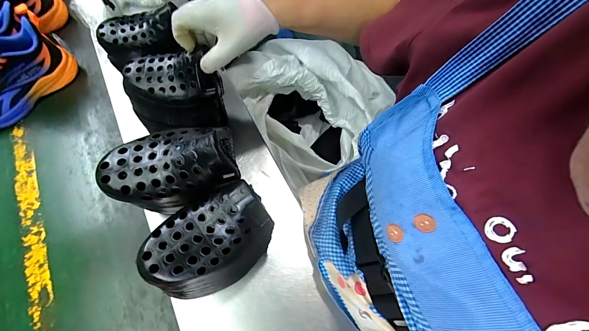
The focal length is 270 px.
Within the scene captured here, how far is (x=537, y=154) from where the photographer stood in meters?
0.166

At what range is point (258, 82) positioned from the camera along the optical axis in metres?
0.887

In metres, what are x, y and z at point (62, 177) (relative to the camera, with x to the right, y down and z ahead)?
(-0.431, 0.023, 0.492)

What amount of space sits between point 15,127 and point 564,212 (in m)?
0.816

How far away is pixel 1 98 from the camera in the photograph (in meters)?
0.507

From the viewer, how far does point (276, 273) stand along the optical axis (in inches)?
16.45

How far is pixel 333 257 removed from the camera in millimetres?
372

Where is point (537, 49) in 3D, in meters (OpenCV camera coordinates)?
(0.154, -0.074, 0.168)

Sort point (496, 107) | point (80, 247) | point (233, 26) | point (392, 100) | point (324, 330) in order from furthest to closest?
point (392, 100)
point (80, 247)
point (324, 330)
point (233, 26)
point (496, 107)

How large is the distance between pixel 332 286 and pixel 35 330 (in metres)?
0.433

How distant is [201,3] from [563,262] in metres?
0.422

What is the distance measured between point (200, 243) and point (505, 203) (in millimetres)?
277

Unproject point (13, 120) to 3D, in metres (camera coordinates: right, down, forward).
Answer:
(-0.548, -0.089, 0.518)

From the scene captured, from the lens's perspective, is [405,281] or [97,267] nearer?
[405,281]

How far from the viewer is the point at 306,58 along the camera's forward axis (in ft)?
3.258

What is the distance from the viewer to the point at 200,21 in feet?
1.089

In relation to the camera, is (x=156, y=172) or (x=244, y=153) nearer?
(x=156, y=172)

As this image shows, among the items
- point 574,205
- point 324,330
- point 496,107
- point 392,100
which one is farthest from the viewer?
point 392,100

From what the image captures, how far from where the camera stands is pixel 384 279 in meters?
0.305

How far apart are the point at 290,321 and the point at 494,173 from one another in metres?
0.338

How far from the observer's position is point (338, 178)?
463mm

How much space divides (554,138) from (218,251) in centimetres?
30.1

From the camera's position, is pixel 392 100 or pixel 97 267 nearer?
pixel 97 267
